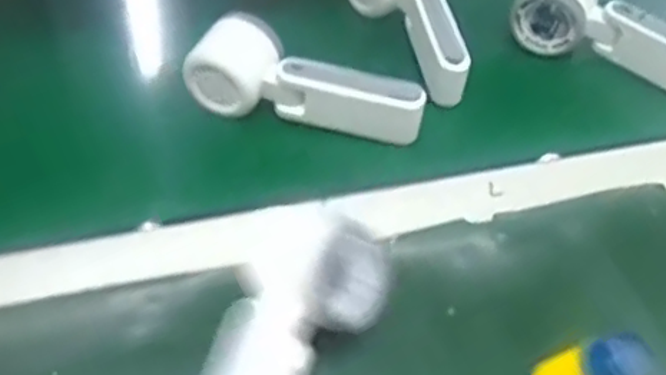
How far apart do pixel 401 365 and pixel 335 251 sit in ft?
0.24

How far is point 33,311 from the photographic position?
436 millimetres

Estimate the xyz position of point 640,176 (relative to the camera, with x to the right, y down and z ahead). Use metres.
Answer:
(0.208, -0.007, 0.545)

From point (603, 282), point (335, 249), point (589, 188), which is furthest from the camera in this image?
point (589, 188)

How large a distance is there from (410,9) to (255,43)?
0.431ft

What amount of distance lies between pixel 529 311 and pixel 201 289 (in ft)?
0.62

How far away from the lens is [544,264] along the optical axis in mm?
478

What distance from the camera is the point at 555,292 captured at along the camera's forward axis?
0.47 meters

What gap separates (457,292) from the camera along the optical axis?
1.538ft

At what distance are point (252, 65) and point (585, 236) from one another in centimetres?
24.1

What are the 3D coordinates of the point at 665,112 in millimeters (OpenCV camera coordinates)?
(238, -54, 578)

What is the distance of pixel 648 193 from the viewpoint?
1.688 ft

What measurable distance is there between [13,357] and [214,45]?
23.4 centimetres

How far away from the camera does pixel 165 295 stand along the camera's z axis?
45.8 cm

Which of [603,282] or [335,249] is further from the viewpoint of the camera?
[603,282]

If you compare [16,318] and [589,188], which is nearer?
[16,318]

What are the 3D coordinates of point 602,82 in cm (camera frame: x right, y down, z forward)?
(19.4, -7.6, 57.8)

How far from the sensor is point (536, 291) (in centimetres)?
46.8

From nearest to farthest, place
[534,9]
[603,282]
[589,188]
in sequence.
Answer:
1. [603,282]
2. [589,188]
3. [534,9]

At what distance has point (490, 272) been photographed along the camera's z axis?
47.6 centimetres

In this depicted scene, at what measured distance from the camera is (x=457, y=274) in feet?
1.56
